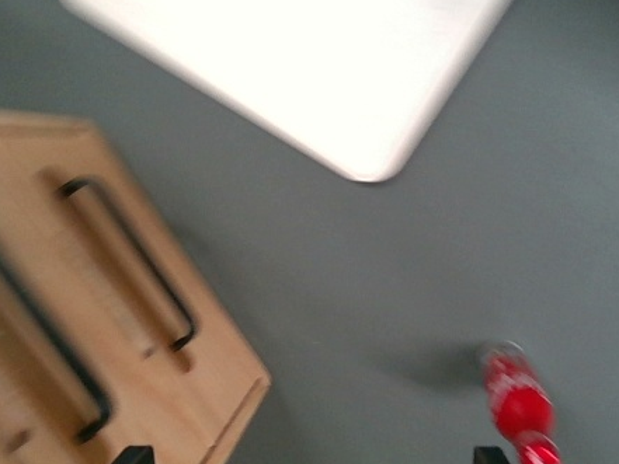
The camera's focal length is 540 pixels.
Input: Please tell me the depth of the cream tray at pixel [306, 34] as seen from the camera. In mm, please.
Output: 542 millimetres.
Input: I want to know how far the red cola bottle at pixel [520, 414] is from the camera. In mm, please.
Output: 447 millimetres.
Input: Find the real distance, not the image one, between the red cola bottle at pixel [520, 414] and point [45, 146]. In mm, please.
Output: 470 millimetres.
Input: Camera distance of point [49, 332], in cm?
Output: 33.5 centimetres.
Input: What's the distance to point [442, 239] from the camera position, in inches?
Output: 21.7 inches.
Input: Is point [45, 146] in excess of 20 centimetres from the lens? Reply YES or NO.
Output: YES.
